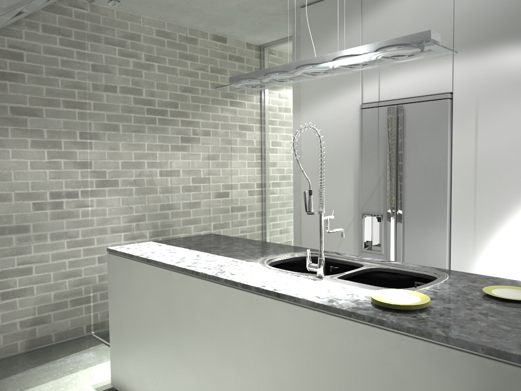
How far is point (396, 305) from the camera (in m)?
1.709
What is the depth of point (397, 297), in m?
1.708
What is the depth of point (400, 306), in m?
1.709
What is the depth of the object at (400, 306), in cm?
171.6
